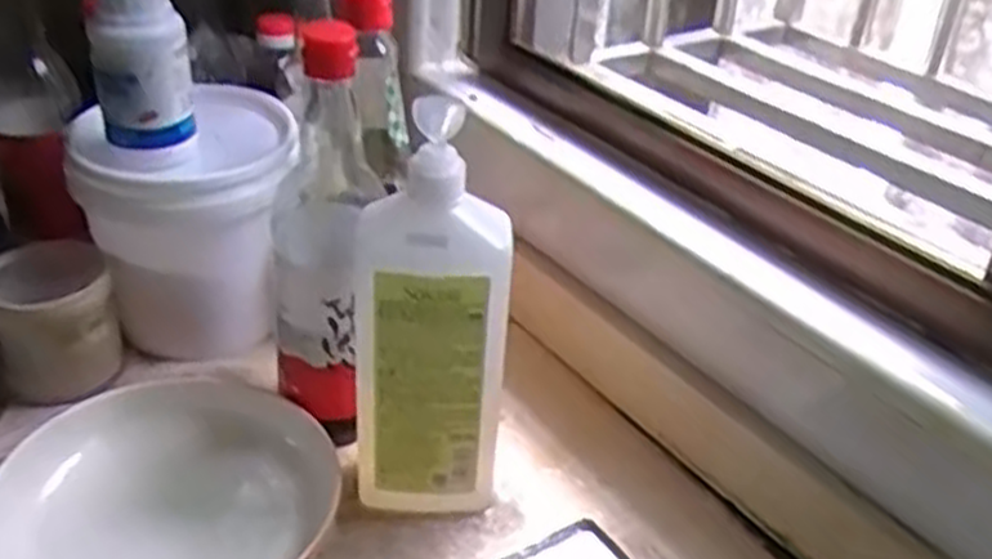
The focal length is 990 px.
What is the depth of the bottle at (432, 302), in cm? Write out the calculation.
Endpoints: (432, 94), (432, 513)
Physical size ≈ 24.3 cm
Apparent size = 513 − 94 = 419 px
Depth = focal length × physical size ÷ apparent size = 990 × 24.3 ÷ 419 = 57.4 cm
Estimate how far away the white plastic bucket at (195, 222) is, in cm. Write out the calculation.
Endpoints: (195, 83), (193, 360)
Physical size ≈ 20.8 cm
Apparent size = √((195 − 193)² + (360 − 83)²) = 277 px
Depth = focal length × physical size ÷ apparent size = 990 × 20.8 ÷ 277 = 74.3 cm
